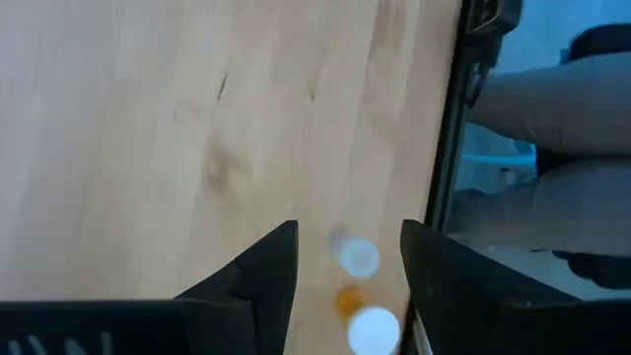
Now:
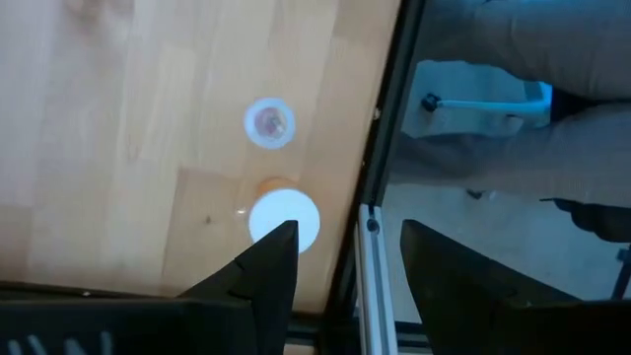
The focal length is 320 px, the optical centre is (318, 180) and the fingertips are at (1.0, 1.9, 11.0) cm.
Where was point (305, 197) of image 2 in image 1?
[386, 312]
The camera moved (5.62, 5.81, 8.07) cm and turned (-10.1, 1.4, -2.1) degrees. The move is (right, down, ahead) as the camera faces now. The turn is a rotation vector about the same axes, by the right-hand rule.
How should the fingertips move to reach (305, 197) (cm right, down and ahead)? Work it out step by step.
Same point in image 1: (386, 312)
Lens distortion: small
Without the rotation = (386, 312) rotated by (10.1, -1.4, 2.1) degrees = (371, 252)
Disparity in x = 371 - 305 = 66 px
Pixels from centre = 371 - 318 = 53 px
Depth = (focal length * move right - pixels from centre * move ahead) / disparity = (320 * 5.62 - 53 * 8.07) / 66 = (1798.4 - 427.71) / 66 = 1370.69 / 66 = 20.8 cm
Right of the camera = (x - centre x) * depth / focal length = (305 - 318) * 20.8 / 320 = -0.8 cm
Down from the camera = (y - centre y) * depth / focal length = (197 - 180) * 20.8 / 320 = 1.1 cm
Offset = (right, down, depth) - fingertips = (-0.8, 1.1, 20.8) - (1.0, 1.9, 11.0) = (-1.8, -0.8, 9.8) cm
Is that point where the fingertips would close? no
